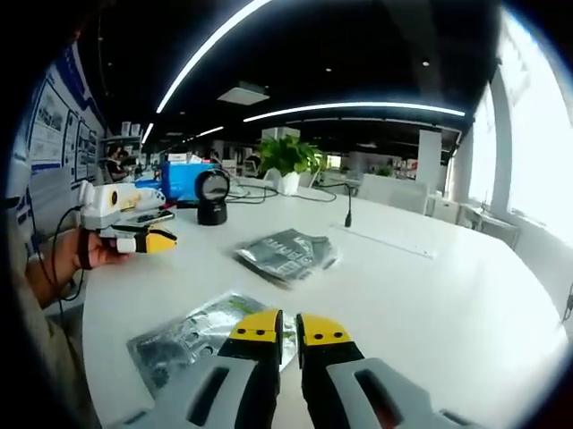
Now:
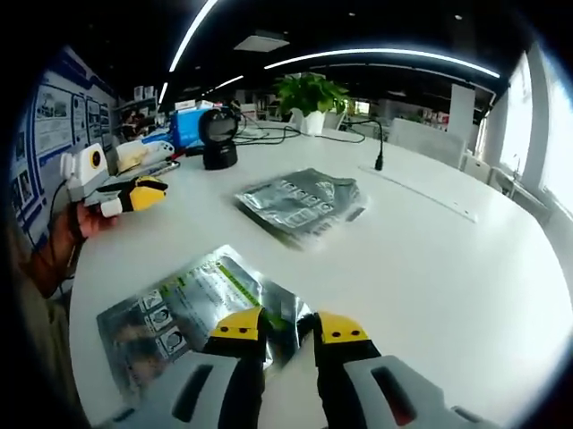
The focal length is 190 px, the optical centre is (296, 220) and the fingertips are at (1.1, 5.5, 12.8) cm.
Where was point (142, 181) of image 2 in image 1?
[154, 230]
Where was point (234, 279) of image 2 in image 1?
[245, 311]
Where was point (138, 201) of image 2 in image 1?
[151, 245]
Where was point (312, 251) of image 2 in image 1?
[299, 292]
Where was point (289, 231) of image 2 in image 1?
[281, 277]
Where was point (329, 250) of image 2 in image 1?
[312, 291]
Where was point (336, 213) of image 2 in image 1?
[314, 263]
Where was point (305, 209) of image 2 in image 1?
[291, 262]
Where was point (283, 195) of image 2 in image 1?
[272, 251]
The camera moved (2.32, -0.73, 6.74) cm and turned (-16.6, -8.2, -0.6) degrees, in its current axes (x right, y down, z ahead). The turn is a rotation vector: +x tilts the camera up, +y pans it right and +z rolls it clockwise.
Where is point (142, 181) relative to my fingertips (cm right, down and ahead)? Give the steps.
Match in image 1: (154, 230)
Lens distortion: too large to triangulate
Estimated depth: about 19.8 cm
Right of the camera: about -21.7 cm
Down from the camera: about -5.5 cm
Offset = (right, down, depth) - fingertips = (-21.7, -5.5, 19.8) - (1.1, 5.5, 12.8) = (-22.8, -11.0, 7.0) cm
Between the fingers? no
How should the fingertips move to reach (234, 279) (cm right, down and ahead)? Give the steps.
Match in image 1: (245, 311)
Lens distortion: noticeable, but triangulation still works here
With the camera's turn undone = (245, 311) rotated by (16.6, 8.2, 0.6) degrees = (276, 248)
Parallax in x = 276 - 234 = 42 px
Pixels from centre = 276 - 296 = -20 px
Depth = (focal length * move right - pixels from centre * move ahead) / parallax = (190 * 2.32 - (-20) * 6.74) / 42 = (440.8 - (-134.8)) / 42 = 575.6 / 42 = 13.7 cm
Right of the camera: about -4.9 cm
Down from the camera: about 4.6 cm
Offset = (right, down, depth) - fingertips = (-4.9, 4.6, 13.7) - (1.1, 5.5, 12.8) = (-6.0, -0.9, 0.9) cm
Between the fingers? no
